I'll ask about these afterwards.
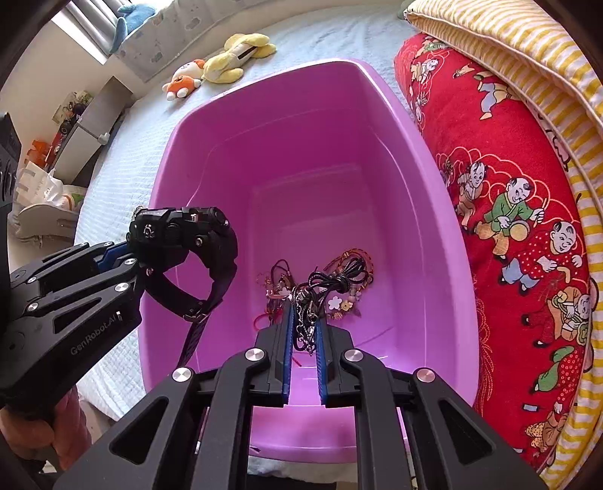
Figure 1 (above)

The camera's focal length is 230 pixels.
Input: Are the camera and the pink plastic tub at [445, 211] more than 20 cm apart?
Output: nope
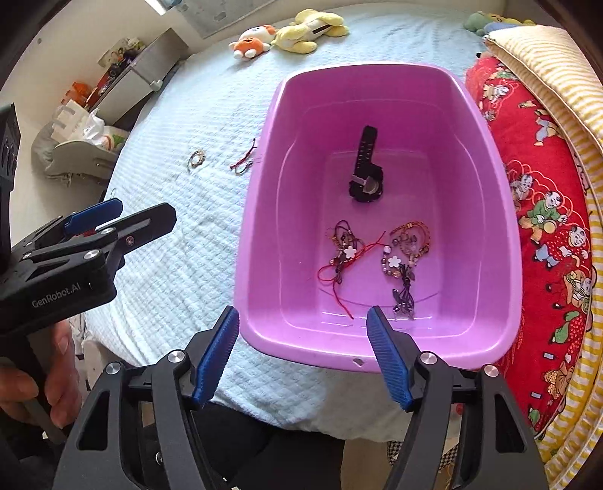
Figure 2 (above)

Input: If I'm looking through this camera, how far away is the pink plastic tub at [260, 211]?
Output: From where the picture was taken, the pink plastic tub at [260, 211] is about 22.4 cm away.
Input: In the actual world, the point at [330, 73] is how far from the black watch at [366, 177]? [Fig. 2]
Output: From the point at [330, 73] to the black watch at [366, 177] it is 16.6 cm.
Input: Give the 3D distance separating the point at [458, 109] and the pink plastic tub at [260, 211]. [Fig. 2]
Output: The point at [458, 109] and the pink plastic tub at [260, 211] sit about 27.7 cm from each other.
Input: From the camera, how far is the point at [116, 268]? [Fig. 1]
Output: As far as I can tell, the point at [116, 268] is 8.9 cm from the camera.
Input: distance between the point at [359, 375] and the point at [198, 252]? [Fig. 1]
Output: A string stretched from the point at [359, 375] to the point at [198, 252] would measure 9.4 cm.
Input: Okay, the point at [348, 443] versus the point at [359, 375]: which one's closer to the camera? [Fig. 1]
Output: Comparing the point at [348, 443] and the point at [359, 375], the smaller distance from the camera belongs to the point at [359, 375].
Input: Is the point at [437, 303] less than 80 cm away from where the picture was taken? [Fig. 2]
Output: yep
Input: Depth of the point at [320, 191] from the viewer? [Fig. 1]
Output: The distance from the camera to the point at [320, 191] comes out to 35.6 cm.
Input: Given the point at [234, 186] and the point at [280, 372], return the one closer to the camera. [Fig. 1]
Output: Between the point at [234, 186] and the point at [280, 372], the one that comes first in depth is the point at [280, 372].
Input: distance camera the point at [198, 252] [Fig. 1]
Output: From the lens, the point at [198, 252] is about 11.1 cm away.
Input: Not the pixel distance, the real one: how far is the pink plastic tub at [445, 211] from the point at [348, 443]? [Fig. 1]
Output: The distance separating the pink plastic tub at [445, 211] and the point at [348, 443] is roughly 15.1 cm.
